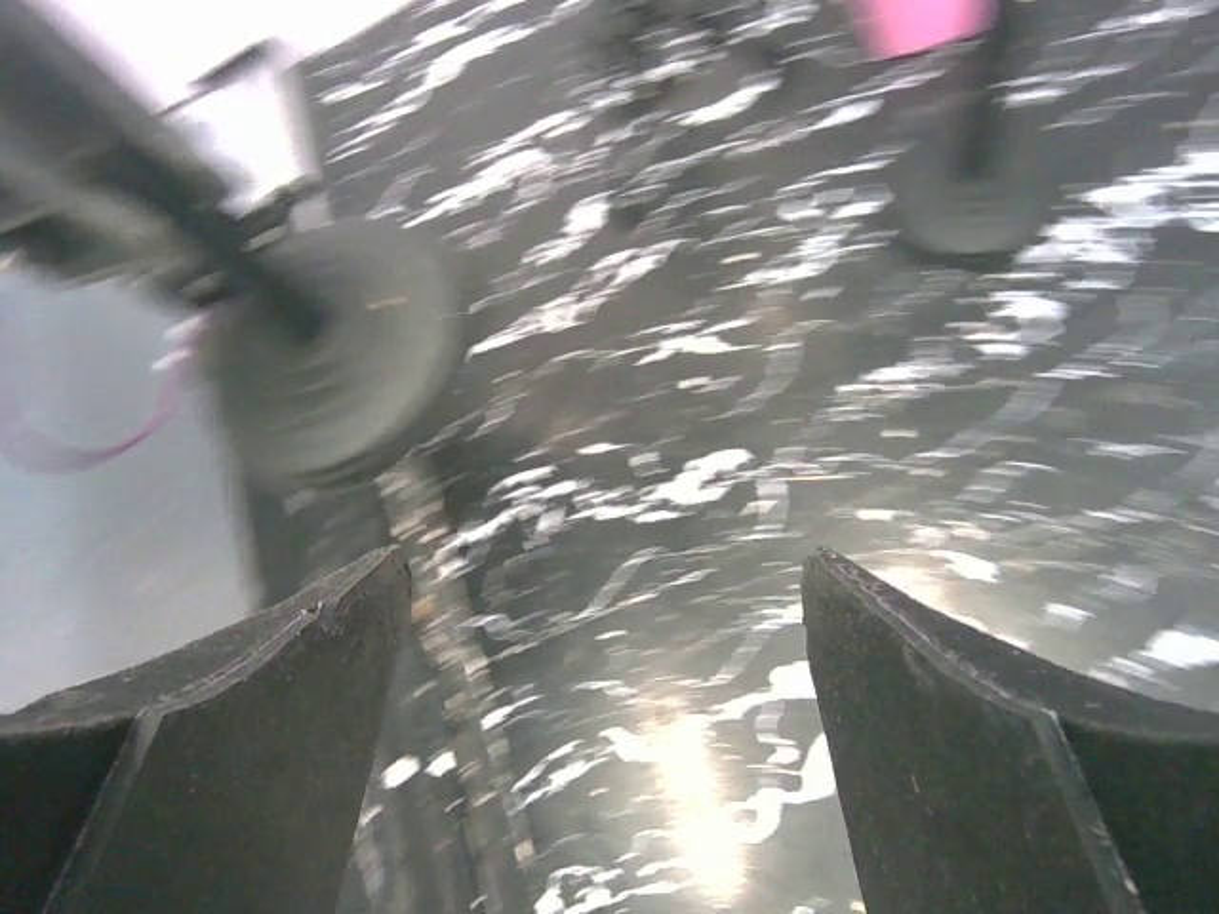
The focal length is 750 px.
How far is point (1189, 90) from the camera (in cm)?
42.7
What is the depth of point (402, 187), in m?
0.607
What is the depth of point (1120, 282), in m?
0.409
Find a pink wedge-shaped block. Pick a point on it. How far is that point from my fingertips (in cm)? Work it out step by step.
Where the fingertips would meet: pixel (602, 564), depth ≈ 14.9 cm
Pink wedge-shaped block: pixel (896, 27), depth ≈ 48.1 cm
Ahead = object depth − fingertip depth = 48.1 − 14.9 = 33.2 cm
Right of the fingertips ≈ 18.7 cm
Down from the fingertips ≈ -30.4 cm
Straight-line distance = √(ahead² + right² + down²) = √(33.2² + 18.7² + (-30.4)²) = 48.7 cm
